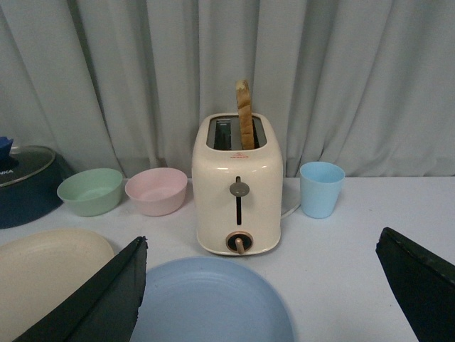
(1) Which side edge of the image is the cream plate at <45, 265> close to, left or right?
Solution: Left
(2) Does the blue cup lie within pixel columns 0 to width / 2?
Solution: No
